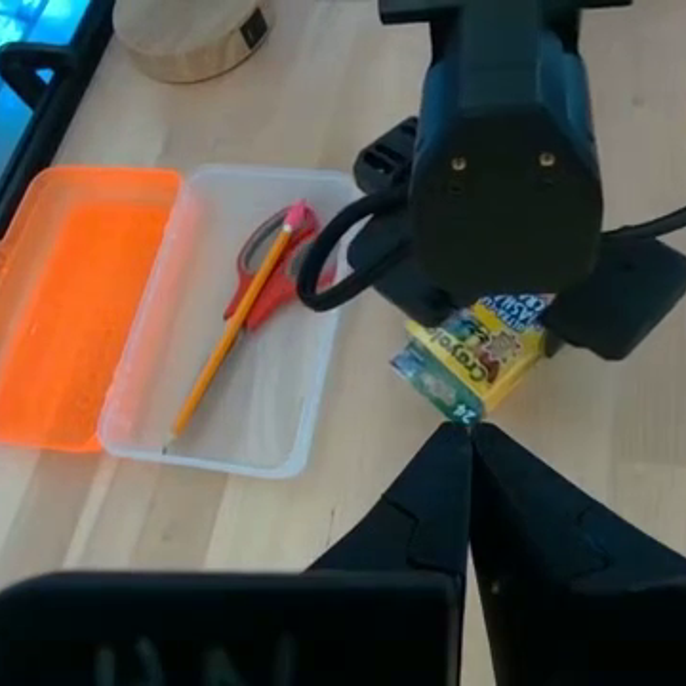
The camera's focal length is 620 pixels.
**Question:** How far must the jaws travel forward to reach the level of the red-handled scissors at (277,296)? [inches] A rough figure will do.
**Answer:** 13 in.

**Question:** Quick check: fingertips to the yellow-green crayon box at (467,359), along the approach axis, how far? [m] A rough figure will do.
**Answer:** 0.24 m.

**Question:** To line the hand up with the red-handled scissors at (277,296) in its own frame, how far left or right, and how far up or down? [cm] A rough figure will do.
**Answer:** 11 cm left, 6 cm down.

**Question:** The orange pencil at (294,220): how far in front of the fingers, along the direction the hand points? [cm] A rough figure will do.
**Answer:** 36 cm.

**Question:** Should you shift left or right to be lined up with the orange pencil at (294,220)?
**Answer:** Left.

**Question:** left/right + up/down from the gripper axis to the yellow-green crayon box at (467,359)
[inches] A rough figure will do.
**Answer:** 1 in right, 3 in down.

